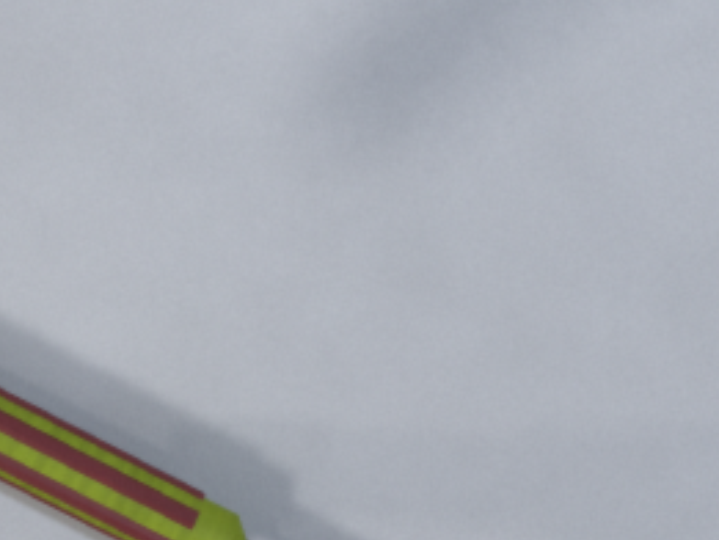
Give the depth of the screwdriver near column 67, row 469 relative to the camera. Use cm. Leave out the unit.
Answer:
22.5
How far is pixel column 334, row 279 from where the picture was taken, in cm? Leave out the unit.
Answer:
23.7
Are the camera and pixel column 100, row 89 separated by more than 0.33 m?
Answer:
Nope
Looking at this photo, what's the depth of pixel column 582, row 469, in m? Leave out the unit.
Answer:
0.247
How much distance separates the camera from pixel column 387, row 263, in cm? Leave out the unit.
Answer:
23.7
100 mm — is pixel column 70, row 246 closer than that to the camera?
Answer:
Nope
